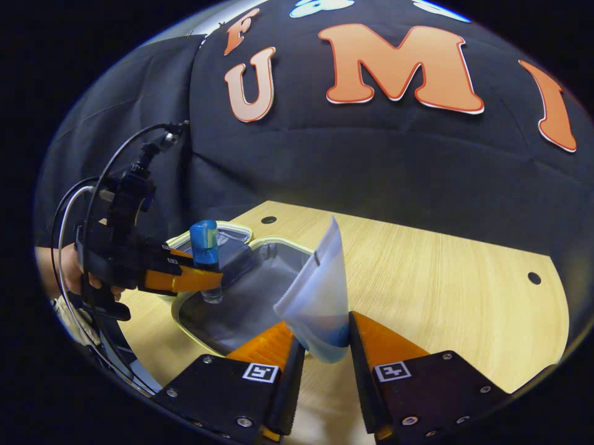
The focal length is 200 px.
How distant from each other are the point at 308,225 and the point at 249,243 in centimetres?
23.3

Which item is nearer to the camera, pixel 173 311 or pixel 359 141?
pixel 173 311

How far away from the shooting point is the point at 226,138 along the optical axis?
2.374ft

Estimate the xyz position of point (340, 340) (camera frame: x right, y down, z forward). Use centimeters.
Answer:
(2.5, 8.6, 10.5)

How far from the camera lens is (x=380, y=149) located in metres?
0.42

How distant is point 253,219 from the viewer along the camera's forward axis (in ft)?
2.35

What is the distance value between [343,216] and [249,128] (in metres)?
0.49

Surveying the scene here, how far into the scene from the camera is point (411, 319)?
0.27m

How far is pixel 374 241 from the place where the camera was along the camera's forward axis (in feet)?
1.62

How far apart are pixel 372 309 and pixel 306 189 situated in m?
0.47

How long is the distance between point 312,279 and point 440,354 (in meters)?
0.08

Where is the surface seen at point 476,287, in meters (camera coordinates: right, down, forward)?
(0.379, 0.159, 0.272)

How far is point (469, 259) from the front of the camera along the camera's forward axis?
351 mm

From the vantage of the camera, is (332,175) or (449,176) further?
(332,175)

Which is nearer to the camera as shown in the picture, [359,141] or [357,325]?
[357,325]

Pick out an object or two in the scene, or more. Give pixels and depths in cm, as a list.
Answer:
- light wooden table (452, 290): 29.2 cm
- white-and-blue tube (318, 296): 8.7 cm
- open suitcase (235, 309): 34.6 cm

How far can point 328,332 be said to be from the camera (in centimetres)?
9.6

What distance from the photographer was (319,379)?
20.6 cm
